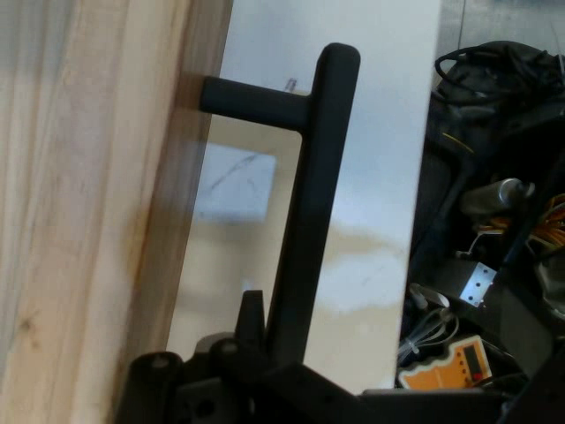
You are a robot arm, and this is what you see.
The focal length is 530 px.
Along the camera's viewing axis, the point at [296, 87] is 0.267 metres out.
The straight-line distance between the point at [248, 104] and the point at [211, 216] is 0.091 metres.
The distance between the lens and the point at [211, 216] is 0.263 metres.
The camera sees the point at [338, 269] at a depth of 0.267 metres.
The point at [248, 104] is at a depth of 0.184 metres.
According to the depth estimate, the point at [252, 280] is 0.263 metres from the camera.
